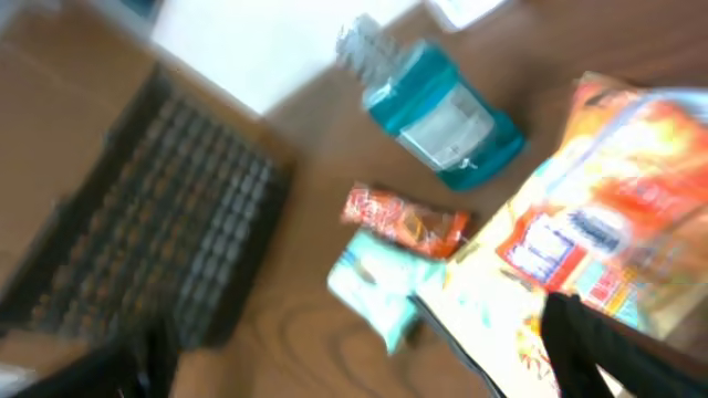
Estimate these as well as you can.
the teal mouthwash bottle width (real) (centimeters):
6.8
